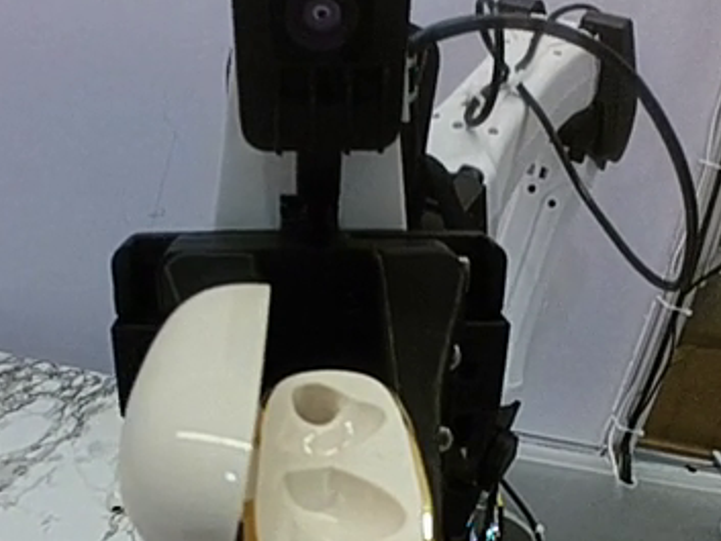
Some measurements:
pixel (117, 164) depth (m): 0.698
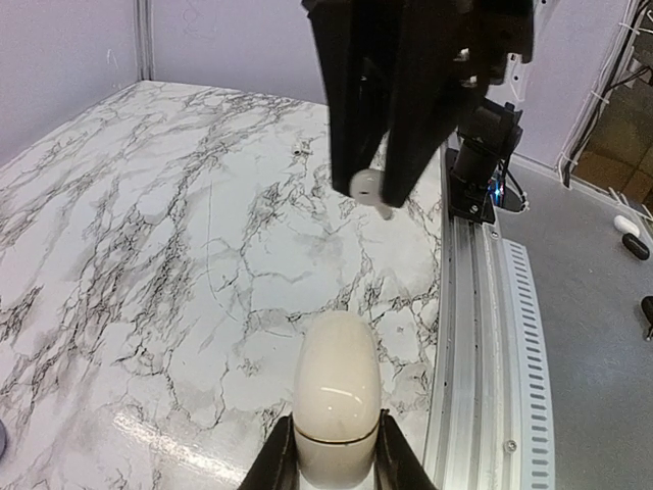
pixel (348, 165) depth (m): 0.130
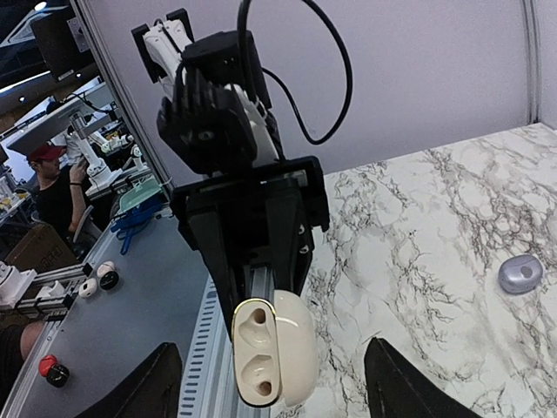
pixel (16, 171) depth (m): 1.992
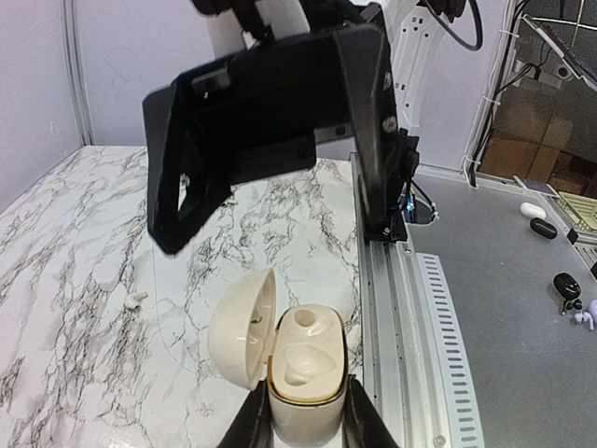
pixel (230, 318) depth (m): 0.078
